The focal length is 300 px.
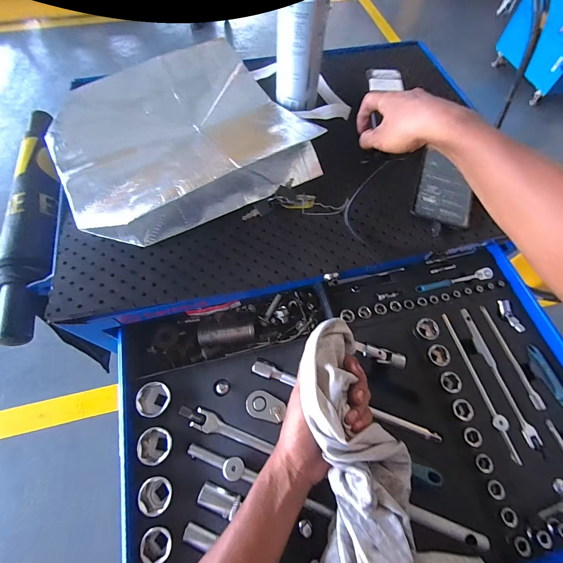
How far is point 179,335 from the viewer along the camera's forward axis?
0.440 meters

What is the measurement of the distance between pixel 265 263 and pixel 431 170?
0.287 meters

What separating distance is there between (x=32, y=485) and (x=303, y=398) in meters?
1.413

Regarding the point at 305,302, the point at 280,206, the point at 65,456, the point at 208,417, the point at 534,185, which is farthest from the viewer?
the point at 65,456

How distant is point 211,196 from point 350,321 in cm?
26.2

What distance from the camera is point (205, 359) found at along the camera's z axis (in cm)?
41.2

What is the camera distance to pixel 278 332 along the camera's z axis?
439 millimetres

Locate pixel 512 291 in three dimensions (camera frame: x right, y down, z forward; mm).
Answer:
(358, 15, 461)

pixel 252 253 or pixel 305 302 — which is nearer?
pixel 252 253

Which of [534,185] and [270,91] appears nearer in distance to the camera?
[534,185]

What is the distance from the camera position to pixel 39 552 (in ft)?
3.595

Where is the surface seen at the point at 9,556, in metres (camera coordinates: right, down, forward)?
(-0.961, 0.975, 1.052)

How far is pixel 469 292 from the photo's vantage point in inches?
18.10

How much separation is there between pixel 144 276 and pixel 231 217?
13.6 cm

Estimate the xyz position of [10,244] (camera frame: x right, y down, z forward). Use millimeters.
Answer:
(-384, -52, 421)

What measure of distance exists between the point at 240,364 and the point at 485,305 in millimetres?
379

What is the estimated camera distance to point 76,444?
1.191 meters

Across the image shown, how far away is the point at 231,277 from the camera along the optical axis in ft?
1.217

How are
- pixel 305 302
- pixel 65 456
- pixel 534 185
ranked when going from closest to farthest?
pixel 534 185
pixel 305 302
pixel 65 456

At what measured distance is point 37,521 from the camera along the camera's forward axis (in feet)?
3.620

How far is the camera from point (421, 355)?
41.3 cm

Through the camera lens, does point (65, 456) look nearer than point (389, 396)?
No

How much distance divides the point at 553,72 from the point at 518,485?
2729mm
